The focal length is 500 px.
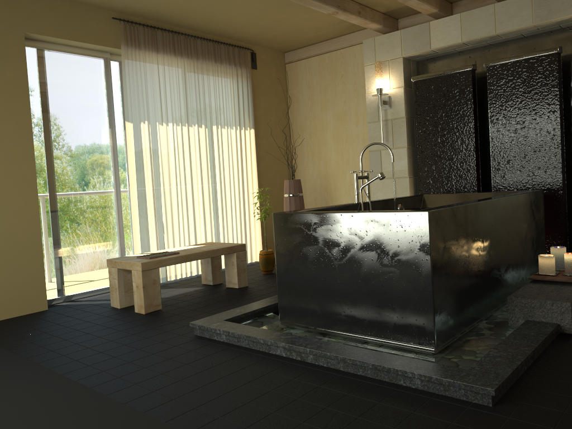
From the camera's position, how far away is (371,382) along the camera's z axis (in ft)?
7.42

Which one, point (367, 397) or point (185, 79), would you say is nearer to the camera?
point (367, 397)

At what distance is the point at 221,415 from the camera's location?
203 centimetres

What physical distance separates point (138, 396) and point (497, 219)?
2.39 m

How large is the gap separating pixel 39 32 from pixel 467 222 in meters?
3.73

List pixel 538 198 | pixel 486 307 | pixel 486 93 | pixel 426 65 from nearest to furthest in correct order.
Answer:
1. pixel 486 307
2. pixel 538 198
3. pixel 486 93
4. pixel 426 65

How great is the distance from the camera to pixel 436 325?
251 cm

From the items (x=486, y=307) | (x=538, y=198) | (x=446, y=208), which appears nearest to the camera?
(x=446, y=208)

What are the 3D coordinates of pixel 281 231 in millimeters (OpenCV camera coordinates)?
(-30, 156, 3135)

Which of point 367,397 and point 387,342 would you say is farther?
point 387,342

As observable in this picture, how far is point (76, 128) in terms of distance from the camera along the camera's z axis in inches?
180

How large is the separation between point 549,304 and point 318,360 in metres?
1.32

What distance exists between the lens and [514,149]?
14.6ft

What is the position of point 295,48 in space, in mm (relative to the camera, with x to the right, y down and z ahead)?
(125, -2035, 6353)

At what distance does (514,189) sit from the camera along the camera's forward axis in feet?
14.7

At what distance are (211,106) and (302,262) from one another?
3.03 metres

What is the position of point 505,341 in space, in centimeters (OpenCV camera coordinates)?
(109, 67, 247)

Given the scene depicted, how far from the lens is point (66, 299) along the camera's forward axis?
4465 mm

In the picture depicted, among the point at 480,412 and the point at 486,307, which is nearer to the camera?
the point at 480,412

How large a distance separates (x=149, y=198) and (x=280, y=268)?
2.23 meters

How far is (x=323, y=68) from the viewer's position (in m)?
6.13

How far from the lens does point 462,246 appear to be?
2776mm

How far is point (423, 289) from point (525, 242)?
5.18ft
